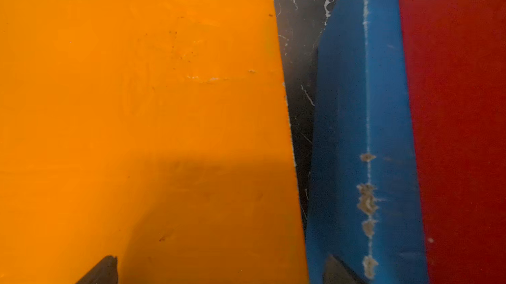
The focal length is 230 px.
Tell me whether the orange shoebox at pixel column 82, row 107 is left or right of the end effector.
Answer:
I'm going with left.
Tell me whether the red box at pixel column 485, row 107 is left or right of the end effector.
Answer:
I'm going with right.
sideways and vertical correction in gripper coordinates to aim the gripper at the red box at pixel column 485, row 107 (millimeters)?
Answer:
Shift 94mm right and 61mm up.
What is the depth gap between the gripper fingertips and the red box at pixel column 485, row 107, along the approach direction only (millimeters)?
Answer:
About 15mm.
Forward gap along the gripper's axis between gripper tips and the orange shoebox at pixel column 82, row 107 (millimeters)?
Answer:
60mm more.
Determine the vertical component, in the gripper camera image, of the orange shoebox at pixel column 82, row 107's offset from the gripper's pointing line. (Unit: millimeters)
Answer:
Around 44mm up, I think.
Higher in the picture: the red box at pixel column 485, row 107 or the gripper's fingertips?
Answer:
In the picture, the red box at pixel column 485, row 107 appears higher than the gripper's fingertips.
